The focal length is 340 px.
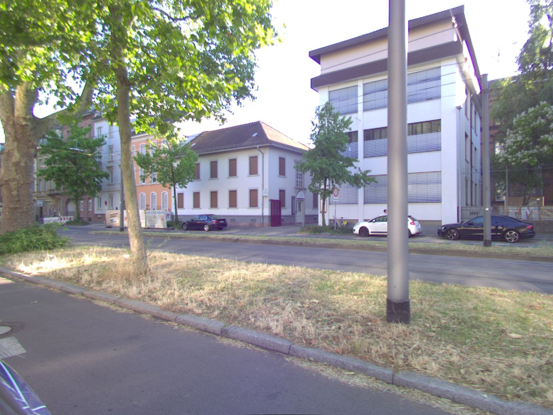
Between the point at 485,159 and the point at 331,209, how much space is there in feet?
57.5

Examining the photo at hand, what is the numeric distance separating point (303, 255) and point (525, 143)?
16.9 metres

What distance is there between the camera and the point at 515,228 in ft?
57.9

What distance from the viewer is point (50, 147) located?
44.4m

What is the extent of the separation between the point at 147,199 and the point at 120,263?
128 feet

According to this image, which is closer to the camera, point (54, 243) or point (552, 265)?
point (552, 265)

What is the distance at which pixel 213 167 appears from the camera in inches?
1502

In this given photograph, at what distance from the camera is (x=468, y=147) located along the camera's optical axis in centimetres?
3044

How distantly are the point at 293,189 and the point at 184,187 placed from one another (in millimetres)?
11440

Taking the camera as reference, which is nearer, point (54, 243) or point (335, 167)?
point (54, 243)

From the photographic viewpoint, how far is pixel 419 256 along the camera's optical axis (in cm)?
1205

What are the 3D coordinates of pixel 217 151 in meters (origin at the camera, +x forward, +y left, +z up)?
(36.93, 6.24, 5.78)

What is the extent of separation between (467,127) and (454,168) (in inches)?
319

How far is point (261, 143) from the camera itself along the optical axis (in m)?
34.0

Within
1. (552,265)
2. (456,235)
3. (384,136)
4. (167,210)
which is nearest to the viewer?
(552,265)

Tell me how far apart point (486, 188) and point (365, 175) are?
1247 cm

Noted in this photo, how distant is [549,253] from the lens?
34.8ft

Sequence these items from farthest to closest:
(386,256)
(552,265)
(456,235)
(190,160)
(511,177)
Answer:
(190,160), (511,177), (456,235), (386,256), (552,265)

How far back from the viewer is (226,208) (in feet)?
121

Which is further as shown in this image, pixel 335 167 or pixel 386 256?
pixel 335 167

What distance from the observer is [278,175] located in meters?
35.1

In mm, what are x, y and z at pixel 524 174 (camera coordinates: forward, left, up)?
(22620, -16509, 2148)

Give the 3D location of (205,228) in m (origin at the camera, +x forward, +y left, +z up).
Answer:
(30.66, 6.25, -1.78)
